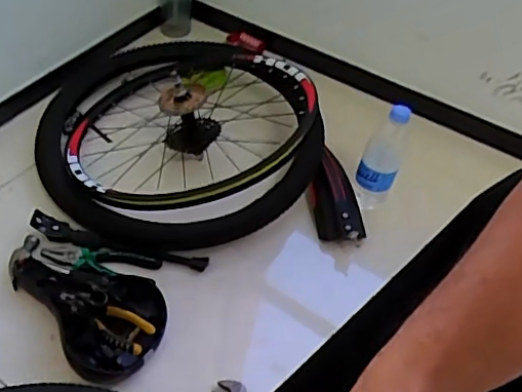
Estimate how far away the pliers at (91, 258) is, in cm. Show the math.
Edges: (38, 253), (161, 266)
Real size across the view ≈ 19.5 cm
Apparent size = √((161 - 38)² + (266 - 253)²) = 124 px
Focal length ≈ 580 px
Distance from the camera = focal length · real size / apparent size = 580 · 19.5 / 124 = 91.2 cm
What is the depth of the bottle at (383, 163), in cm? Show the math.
Edges: (403, 105), (361, 209)
Real size across the view ≈ 19.7 cm
Apparent size = √((403 - 361)² + (209 - 105)²) = 112 px
Distance from the camera = focal length · real size / apparent size = 580 · 19.7 / 112 = 102.0 cm
